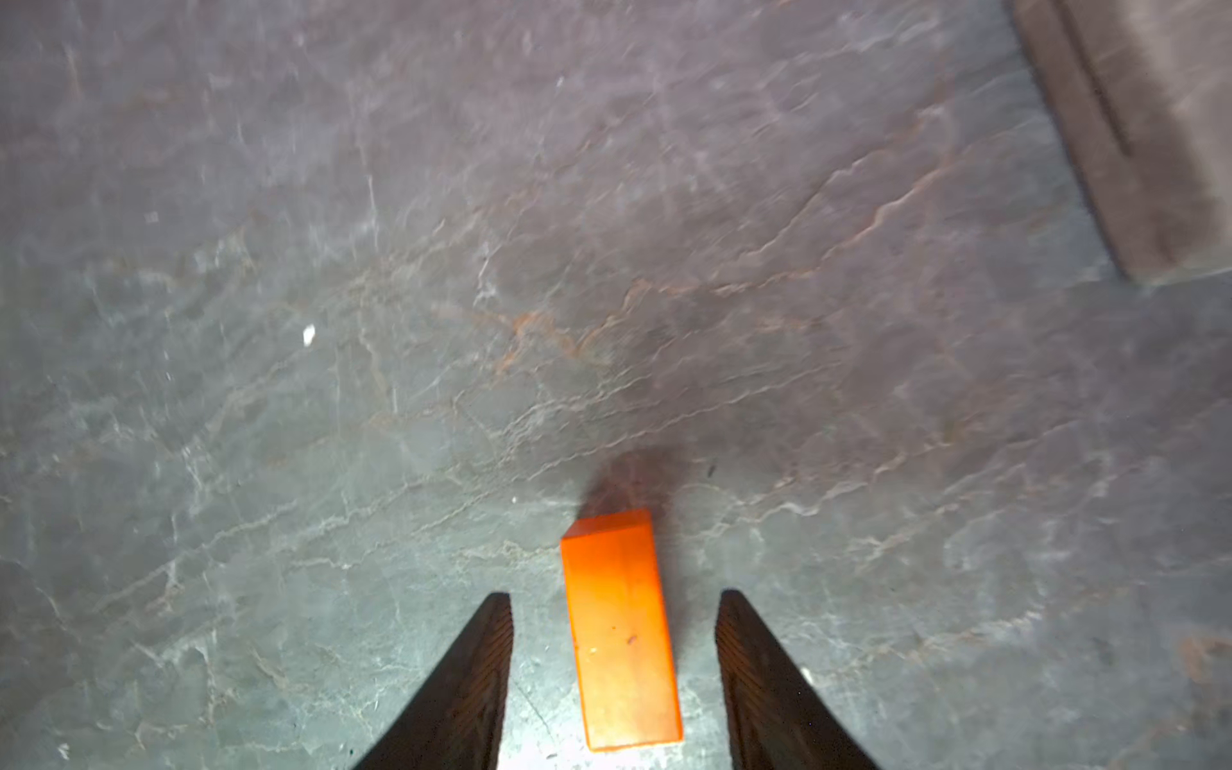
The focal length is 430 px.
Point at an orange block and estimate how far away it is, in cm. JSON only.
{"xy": [613, 591], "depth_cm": 13.9}
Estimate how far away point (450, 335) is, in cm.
18.1
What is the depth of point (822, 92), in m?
0.18
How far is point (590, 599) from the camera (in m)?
0.14
